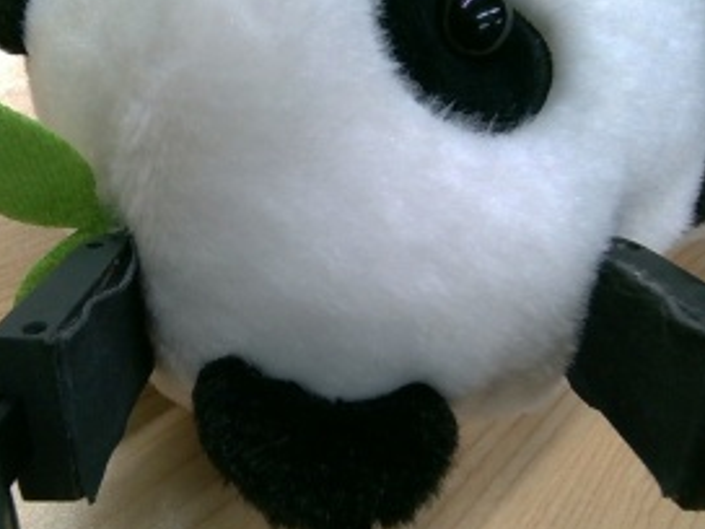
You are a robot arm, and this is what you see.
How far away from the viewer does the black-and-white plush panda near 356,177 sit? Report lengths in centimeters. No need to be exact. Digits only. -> 8
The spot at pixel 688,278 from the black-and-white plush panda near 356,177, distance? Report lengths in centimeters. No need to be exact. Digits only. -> 5
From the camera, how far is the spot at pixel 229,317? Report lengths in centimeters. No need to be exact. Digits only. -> 8
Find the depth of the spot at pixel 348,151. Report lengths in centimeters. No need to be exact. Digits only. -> 8
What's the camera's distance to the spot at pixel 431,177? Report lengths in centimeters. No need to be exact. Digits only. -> 9
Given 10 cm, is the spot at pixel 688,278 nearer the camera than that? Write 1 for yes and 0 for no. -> 1
